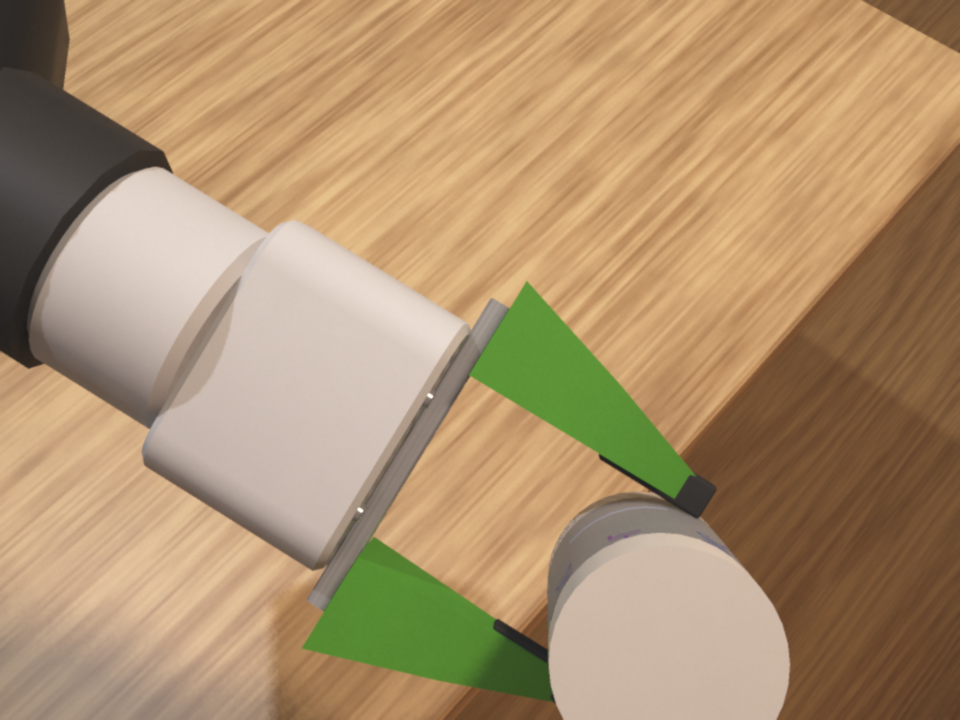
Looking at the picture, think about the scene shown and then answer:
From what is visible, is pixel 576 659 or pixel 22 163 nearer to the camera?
pixel 576 659

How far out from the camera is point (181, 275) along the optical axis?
0.906ft

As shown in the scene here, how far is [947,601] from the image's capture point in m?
1.20

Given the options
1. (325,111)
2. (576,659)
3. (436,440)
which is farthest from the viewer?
(325,111)

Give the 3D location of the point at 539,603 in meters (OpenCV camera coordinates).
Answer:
(0.029, 0.119, 0.552)

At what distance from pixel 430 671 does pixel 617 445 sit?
3.00 inches

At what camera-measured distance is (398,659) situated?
0.29 metres

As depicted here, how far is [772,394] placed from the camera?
52.11 inches

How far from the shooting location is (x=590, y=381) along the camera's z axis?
0.29 meters

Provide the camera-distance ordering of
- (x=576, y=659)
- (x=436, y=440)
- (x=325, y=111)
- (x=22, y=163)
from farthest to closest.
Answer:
1. (x=325, y=111)
2. (x=436, y=440)
3. (x=22, y=163)
4. (x=576, y=659)

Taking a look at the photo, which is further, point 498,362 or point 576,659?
point 498,362

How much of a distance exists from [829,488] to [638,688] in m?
1.08

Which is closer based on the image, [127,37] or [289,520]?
[289,520]

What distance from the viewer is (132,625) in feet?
1.80

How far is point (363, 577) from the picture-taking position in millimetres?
290

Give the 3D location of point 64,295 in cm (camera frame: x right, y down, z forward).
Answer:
(-10.1, -1.6, 27.6)

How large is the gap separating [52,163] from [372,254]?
38.3cm

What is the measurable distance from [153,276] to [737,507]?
3.476 feet

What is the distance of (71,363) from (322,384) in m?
0.06

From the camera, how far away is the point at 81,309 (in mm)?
276

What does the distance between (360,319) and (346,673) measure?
30.3 centimetres

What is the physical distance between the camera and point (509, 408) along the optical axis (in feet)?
1.99

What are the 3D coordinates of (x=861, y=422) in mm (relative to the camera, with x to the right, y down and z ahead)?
(439, 72, 1303)
